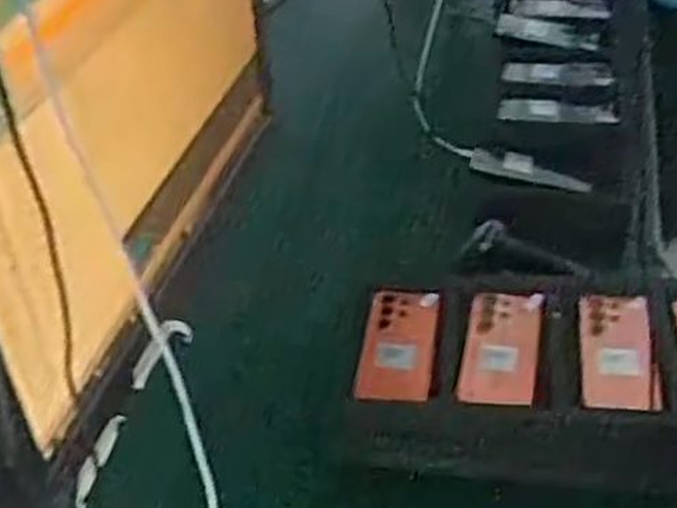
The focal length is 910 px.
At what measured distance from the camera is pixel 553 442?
0.882 m

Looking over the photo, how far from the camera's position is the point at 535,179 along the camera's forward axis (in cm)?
114.3

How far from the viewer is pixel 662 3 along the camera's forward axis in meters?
1.386

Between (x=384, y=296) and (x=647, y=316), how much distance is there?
0.278 meters

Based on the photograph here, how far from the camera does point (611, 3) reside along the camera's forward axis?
1.271m

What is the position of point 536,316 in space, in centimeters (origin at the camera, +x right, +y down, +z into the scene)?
(20.9, 6.6, 95.7)

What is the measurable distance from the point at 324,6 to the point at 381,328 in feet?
1.282

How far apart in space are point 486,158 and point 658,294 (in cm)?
28.9

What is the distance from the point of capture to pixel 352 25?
45.09 inches

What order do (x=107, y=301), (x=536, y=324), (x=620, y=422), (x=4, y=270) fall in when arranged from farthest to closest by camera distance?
(x=536, y=324), (x=620, y=422), (x=107, y=301), (x=4, y=270)

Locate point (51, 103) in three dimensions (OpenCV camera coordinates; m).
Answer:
(-0.128, -0.067, 0.409)

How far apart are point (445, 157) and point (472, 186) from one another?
0.054 meters

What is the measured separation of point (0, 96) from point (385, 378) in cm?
63.6

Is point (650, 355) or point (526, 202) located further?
point (526, 202)

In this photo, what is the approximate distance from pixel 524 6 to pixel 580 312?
2.006 ft

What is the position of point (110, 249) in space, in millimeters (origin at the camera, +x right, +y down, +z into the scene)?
(-114, -2, 459)

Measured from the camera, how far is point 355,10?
113.0 centimetres

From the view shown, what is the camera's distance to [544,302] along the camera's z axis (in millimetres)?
968

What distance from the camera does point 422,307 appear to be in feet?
3.251

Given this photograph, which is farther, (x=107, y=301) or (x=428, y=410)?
(x=428, y=410)

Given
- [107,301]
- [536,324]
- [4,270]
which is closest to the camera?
[4,270]

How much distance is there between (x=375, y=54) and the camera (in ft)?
4.255

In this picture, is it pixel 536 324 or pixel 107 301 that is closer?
pixel 107 301
